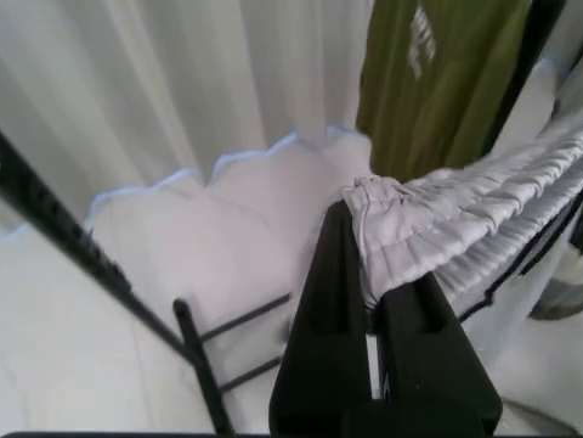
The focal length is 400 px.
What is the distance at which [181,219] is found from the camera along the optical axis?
1.29m

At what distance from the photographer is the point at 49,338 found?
108.2 cm

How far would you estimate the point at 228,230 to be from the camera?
1250mm

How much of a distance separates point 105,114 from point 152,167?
238mm

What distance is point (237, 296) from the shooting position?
111.8 cm

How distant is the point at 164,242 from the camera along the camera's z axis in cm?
124.3

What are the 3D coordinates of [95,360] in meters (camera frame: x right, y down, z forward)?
(-0.494, 0.359, 1.040)

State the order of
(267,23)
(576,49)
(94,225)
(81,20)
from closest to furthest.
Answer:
(81,20) < (267,23) < (94,225) < (576,49)

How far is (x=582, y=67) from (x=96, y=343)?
1912mm

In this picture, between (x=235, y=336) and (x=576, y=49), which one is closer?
(x=235, y=336)

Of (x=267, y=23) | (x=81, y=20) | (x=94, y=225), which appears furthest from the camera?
(x=94, y=225)

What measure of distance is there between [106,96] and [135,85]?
0.08 metres

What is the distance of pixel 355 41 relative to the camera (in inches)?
46.89

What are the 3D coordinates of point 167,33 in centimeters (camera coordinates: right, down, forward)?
(-30.8, -46.2, 101.3)

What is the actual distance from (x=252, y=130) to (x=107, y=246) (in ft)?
1.91

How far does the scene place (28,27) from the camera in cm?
91.7

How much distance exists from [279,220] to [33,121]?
0.71 m

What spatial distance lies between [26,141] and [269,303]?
76.2 centimetres

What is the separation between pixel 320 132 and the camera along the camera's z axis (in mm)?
1382

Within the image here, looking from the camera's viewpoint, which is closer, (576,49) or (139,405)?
(139,405)

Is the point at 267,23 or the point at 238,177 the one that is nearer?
the point at 267,23

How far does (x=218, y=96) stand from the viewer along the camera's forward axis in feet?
4.02

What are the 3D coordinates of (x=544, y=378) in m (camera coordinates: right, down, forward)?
(0.637, 0.403, 0.937)
